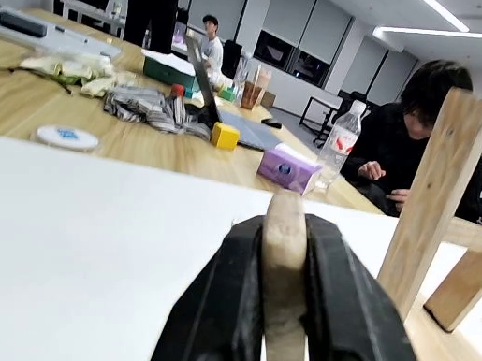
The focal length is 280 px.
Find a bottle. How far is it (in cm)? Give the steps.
Position in the image: (344, 134)
Opposite edges: (327, 139), (350, 150)
Size in the image = √((350 - 327)² + (150 - 139)²) = 25 px
Physical size ≈ 6.3 cm
Depth = focal length · physical size / size in the image = 280 · 6.3 / 25 = 70.6 cm
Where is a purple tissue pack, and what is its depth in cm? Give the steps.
Position in the image: (284, 166)
Opposite edges: (280, 184), (296, 154)
Size in the image = √((296 - 280)² + (184 - 154)²) = 34 px
Physical size ≈ 7.4 cm
Depth = focal length · physical size / size in the image = 280 · 7.4 / 34 = 60.9 cm
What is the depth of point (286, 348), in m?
0.083
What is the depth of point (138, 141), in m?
0.524
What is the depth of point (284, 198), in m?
0.094
